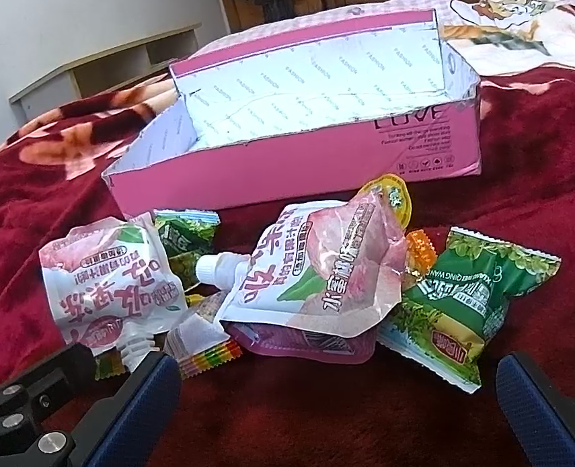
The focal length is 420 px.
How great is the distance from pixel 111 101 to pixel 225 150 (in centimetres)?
46.9

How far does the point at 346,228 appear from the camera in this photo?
0.162 meters

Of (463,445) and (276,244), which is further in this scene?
(276,244)

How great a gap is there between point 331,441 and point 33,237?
0.346 m

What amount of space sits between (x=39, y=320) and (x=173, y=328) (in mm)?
154

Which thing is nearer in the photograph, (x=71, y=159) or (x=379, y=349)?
(x=379, y=349)

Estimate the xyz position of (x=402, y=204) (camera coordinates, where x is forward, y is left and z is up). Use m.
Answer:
(0.229, -0.065, 0.017)

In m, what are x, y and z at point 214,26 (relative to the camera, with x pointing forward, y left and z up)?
(3.131, 0.650, 1.722)

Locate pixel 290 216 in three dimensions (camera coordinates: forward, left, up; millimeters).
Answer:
(185, -1, 8)

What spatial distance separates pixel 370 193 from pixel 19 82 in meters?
1.864

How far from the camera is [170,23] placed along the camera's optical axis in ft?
8.275

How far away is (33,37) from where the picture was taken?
1486 millimetres

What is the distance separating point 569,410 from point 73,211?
0.392 metres

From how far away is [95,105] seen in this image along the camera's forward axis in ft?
2.009

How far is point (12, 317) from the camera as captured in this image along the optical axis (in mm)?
270

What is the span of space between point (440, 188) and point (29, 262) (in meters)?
0.336

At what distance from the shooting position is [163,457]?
14.7 centimetres

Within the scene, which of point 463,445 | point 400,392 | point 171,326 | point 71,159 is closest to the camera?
point 463,445

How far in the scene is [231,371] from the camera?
0.176 metres

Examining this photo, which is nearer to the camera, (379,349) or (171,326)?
(379,349)

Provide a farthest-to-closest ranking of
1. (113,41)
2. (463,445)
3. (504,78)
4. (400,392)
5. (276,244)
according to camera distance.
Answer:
(113,41), (504,78), (276,244), (400,392), (463,445)

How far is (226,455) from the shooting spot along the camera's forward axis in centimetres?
14.1

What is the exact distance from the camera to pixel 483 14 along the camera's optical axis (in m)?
0.805
